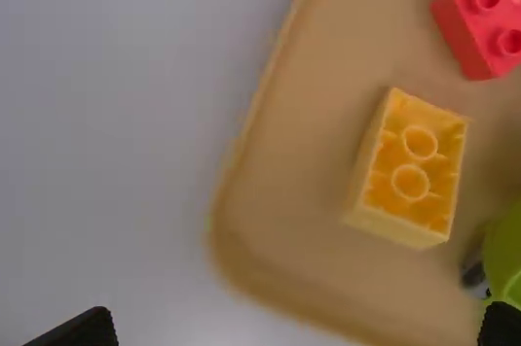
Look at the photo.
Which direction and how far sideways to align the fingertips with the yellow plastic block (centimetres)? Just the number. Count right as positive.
3.9
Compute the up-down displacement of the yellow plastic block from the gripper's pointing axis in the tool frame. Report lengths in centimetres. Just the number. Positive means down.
-1.8
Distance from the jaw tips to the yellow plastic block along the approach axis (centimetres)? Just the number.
5.5
